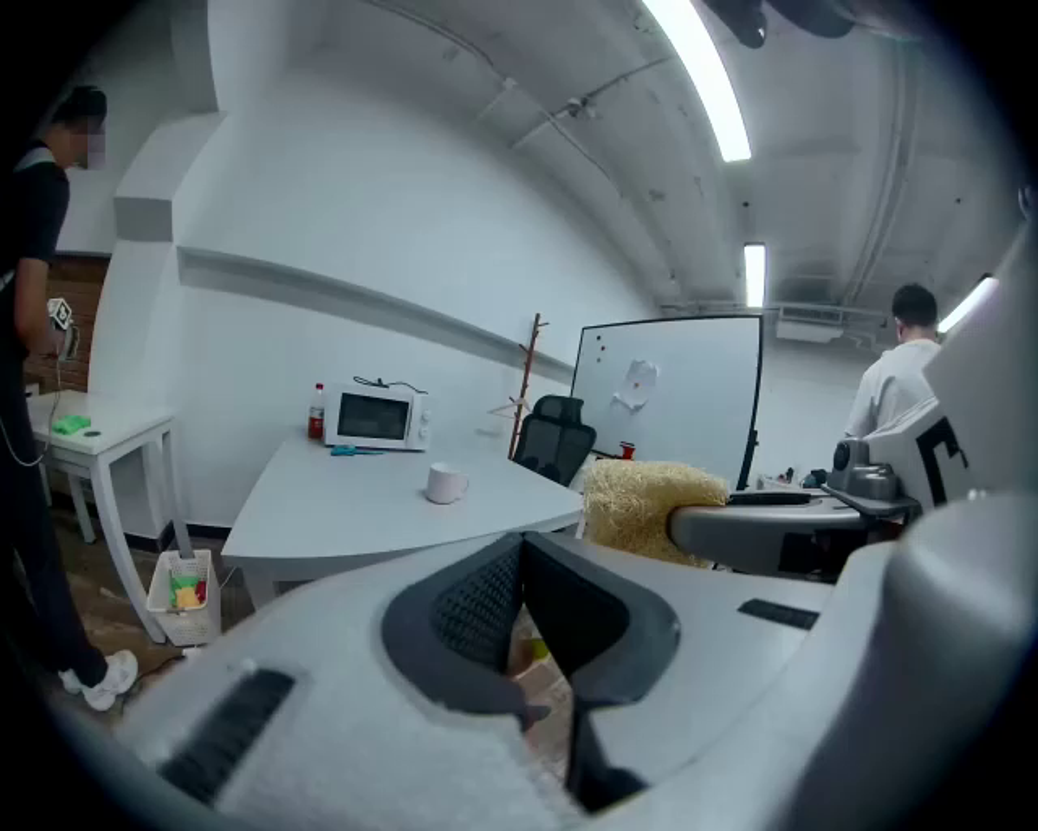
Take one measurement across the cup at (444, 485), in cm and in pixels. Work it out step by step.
Actual size ~ 10.2 cm
Endpoints: (428, 477), (463, 495)
Size in pixels = sqrt((463 - 428)**2 + (495 - 477)**2) = 39 px
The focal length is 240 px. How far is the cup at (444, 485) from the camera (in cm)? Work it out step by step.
Depth = focal length * actual size / size in pixels = 240 * 10.2 / 39 = 62.8 cm
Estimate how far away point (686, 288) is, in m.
2.919
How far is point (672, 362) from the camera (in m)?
1.214
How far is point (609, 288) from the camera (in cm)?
237.7
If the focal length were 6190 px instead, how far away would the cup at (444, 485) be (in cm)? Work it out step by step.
Depth = focal length * actual size / size in pixels = 6190 * 10.2 / 39 = 1618.9 cm
